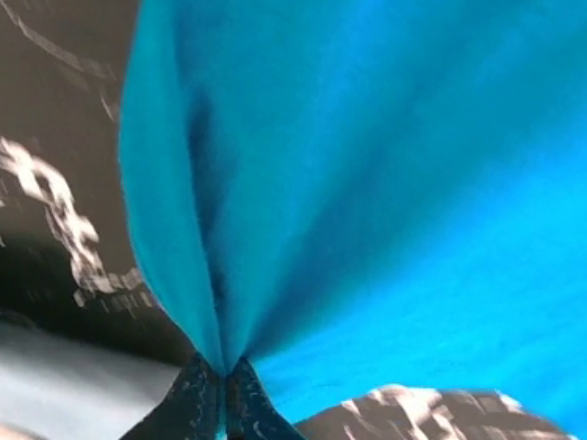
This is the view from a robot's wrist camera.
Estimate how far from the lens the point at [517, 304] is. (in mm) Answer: 182
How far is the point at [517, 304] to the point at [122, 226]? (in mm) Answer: 126
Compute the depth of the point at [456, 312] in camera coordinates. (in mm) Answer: 184
